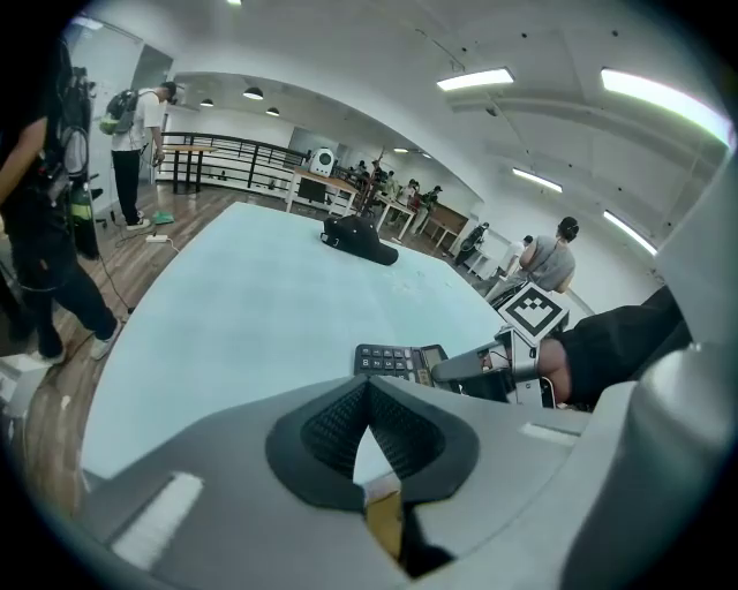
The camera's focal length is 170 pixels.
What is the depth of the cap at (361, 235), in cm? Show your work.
Actual size ≈ 13.3 cm
Edge pixels: (355, 254), (368, 217)
Size in pixels = √((368 - 355)² + (254 - 217)²) = 39 px
Distance = focal length · actual size / size in pixels = 170 · 13.3 / 39 = 58.0 cm
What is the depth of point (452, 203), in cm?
500.1
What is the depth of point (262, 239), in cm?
41.9
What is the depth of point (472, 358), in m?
0.203
